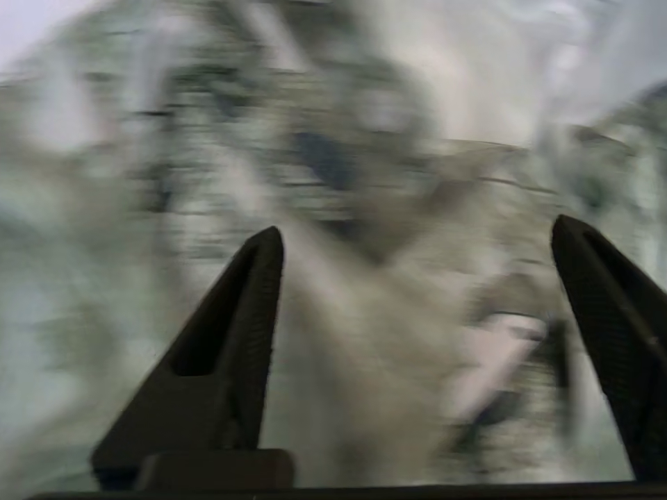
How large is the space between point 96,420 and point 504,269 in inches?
6.36

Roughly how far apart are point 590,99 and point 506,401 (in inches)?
6.13

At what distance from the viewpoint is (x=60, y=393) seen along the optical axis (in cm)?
15.3

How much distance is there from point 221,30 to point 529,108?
0.477 feet

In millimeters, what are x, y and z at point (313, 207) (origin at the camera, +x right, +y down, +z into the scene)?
(-8, -17, 180)

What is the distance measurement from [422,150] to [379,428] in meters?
0.118

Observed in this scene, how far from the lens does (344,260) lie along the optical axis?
0.578ft

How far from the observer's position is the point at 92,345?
0.156 metres

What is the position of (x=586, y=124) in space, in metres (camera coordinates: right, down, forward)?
(0.129, -0.064, 0.217)

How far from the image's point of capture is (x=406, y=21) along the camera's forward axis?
21.2 cm

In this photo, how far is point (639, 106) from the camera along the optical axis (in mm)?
214

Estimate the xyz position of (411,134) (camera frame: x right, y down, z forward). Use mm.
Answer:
(35, -52, 199)

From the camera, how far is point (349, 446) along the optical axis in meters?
0.163

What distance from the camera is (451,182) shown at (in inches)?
7.67

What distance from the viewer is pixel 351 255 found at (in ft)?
0.582

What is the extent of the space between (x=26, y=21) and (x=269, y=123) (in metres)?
0.101

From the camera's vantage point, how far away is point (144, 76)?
0.186m

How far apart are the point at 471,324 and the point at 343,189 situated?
0.255ft
